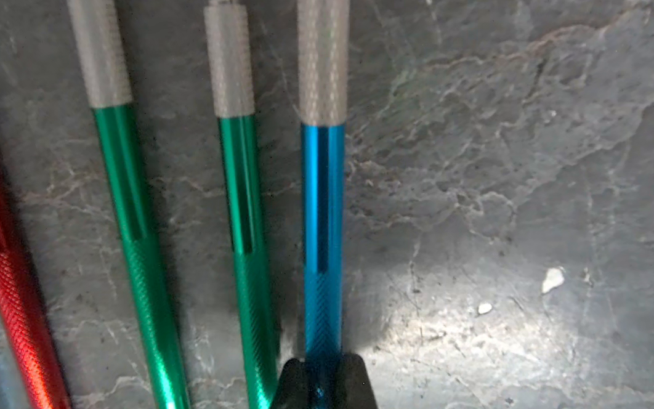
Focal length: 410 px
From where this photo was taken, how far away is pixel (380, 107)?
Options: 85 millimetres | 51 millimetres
85 millimetres
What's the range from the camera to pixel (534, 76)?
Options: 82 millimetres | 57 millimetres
82 millimetres
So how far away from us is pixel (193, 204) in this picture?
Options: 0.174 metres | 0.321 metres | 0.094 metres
0.094 metres
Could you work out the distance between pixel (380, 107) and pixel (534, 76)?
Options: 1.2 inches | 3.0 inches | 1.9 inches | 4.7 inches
1.2 inches
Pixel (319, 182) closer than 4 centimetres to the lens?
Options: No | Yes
No
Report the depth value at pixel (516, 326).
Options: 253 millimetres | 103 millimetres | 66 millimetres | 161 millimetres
103 millimetres
